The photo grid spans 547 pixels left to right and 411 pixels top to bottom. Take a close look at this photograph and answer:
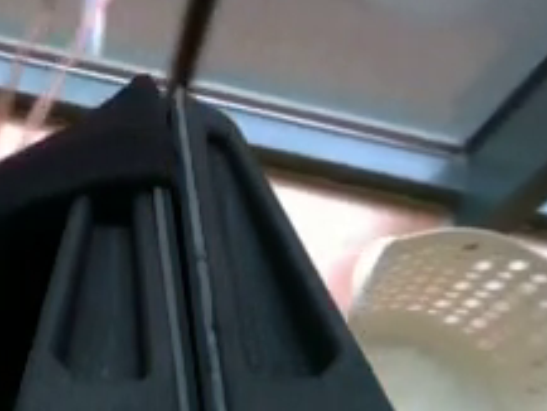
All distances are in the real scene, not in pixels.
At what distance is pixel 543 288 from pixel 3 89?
0.907m

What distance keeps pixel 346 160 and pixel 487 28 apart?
13.33 inches

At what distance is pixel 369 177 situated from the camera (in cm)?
153.8

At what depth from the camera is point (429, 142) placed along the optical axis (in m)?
1.565

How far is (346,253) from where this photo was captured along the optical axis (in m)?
1.503

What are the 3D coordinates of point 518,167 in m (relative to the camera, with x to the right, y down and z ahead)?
(0.365, -0.061, 1.364)

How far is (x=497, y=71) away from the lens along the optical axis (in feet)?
4.547

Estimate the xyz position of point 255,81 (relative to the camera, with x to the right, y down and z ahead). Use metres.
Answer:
(-0.035, -0.218, 1.462)

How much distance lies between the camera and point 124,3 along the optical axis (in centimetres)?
131.0

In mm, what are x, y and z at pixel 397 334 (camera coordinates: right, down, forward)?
(189, 205, 1403)

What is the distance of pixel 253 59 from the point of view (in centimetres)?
141.0

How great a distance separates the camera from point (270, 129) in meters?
1.489

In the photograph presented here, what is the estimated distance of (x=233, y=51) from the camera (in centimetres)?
139.3

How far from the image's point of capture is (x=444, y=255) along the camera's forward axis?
4.021 feet
